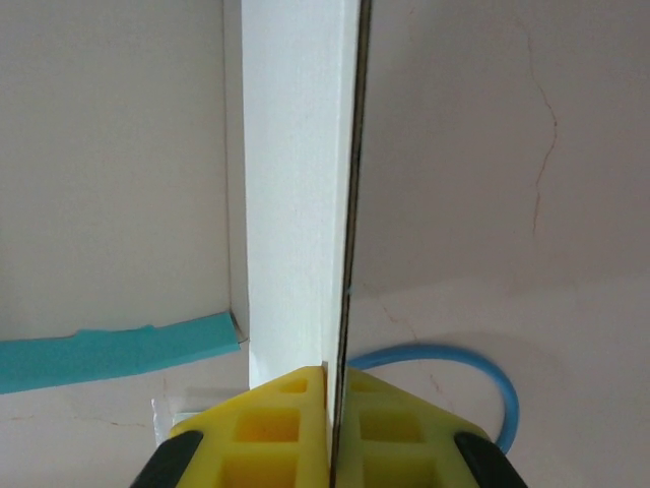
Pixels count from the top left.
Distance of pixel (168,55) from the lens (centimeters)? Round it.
approximately 21 cm

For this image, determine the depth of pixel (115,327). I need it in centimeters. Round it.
approximately 24 cm

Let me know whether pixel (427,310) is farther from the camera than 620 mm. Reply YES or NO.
NO

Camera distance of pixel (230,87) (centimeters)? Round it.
approximately 22 cm

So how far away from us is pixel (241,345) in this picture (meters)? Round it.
approximately 0.25 m

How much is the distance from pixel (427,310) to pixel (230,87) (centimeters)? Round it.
approximately 18 cm

